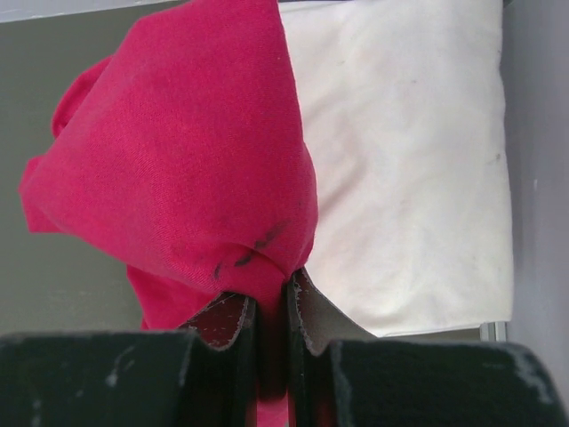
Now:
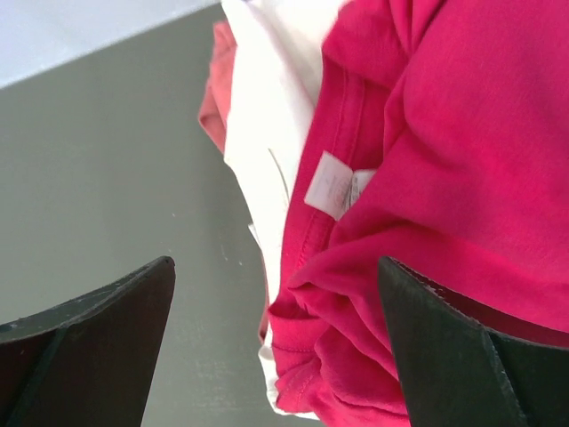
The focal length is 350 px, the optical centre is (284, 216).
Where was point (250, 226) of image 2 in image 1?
hidden
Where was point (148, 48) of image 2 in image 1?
[109, 29]
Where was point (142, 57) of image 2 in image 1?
[102, 36]
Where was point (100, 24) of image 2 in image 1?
out of view
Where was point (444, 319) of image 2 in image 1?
on the gripper
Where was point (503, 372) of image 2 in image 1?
on the gripper
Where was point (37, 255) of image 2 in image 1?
out of view
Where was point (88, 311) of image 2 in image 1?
on the gripper
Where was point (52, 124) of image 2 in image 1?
out of view
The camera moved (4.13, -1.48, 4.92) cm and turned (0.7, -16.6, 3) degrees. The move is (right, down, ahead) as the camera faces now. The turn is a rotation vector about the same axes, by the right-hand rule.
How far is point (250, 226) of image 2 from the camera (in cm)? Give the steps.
In image 1: hidden, so can't triangulate
Depth ≈ 25.3 cm
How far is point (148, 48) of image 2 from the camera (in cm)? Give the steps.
In image 1: (109, 29)
Lens distortion: small
Without the rotation = (109, 29) rotated by (-0.7, 16.6, -3) degrees = (215, 58)
Shift in x = 215 - 148 = 67 px
Pixels from centre = 215 - 284 = -69 px
Depth = (focal length × move right - pixels from centre × move ahead) / shift = (350 × 4.13 - (-69) × 4.92) / 67 = (1445.5 - (-339.48)) / 67 = 1784.98 / 67 = 26.6 cm
